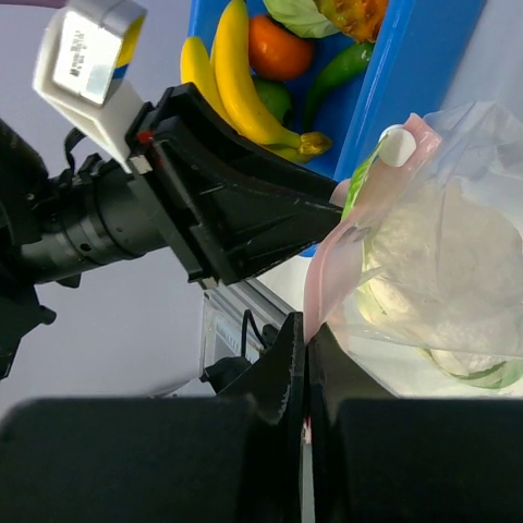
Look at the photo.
**Question:** width of the orange @ (279, 55)?
**Answer:** 2.8 inches

**Question:** The green pepper-like toy is how far from the camera?
**Answer:** 17.1 inches

**Question:** Measure how far the green pepper-like toy @ (349, 64) and the pale green cabbage @ (301, 19) are from each other.
**Answer:** 2.5 inches

**Question:** depth of the pale green cabbage
**Answer:** 16.6 inches

